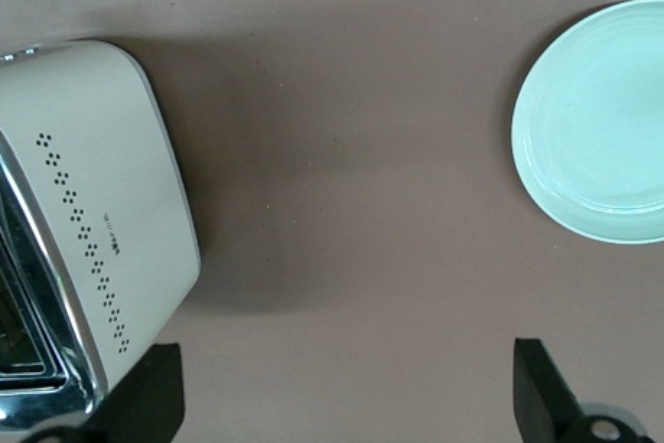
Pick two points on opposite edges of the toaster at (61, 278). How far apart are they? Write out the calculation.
True size ≈ 26.0 cm
Opposite edges: (61, 46), (61, 414)
Apparent size = 414 − 46 = 368 px
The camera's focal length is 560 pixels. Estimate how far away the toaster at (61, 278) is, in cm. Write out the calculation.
Distance from the camera = focal length × true size / apparent size = 560 × 26.0 / 368 = 39.6 cm
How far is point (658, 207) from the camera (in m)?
0.458
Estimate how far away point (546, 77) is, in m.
0.429
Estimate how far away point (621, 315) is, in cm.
51.1
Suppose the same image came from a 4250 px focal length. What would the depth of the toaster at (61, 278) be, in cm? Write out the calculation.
Distance from the camera = focal length × true size / apparent size = 4250 × 26.0 / 368 = 300.3 cm
